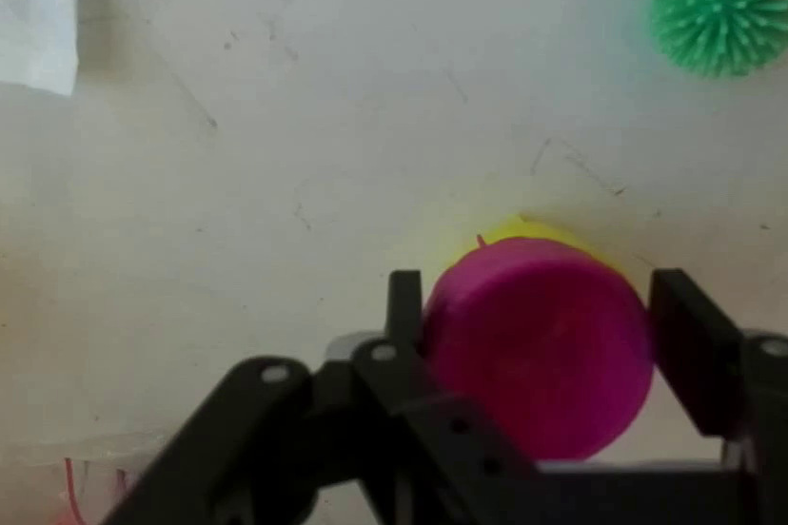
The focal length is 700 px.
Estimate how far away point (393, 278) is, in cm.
15.7
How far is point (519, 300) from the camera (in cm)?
17.4
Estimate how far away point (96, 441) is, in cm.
24.5
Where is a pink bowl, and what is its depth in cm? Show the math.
Pixel: (541, 357)
Endpoints: (452, 264), (636, 416)
Apparent size = √((636 - 452)² + (416 - 264)²) = 239 px
Real size ≈ 6.3 cm
Depth = focal length × real size / apparent size = 700 × 6.3 / 239 = 18.5 cm
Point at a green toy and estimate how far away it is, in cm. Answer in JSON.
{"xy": [730, 3], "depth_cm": 18.0}
